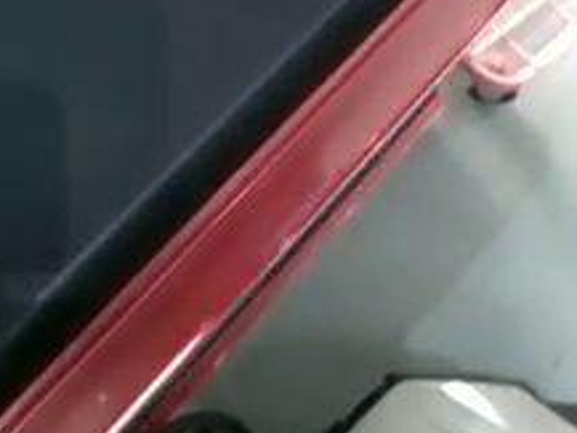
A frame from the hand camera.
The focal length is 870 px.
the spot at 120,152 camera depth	197 millimetres
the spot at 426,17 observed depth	237 millimetres
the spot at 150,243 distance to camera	196 millimetres
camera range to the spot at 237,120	206 millimetres
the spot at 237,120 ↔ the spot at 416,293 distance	1023 millimetres
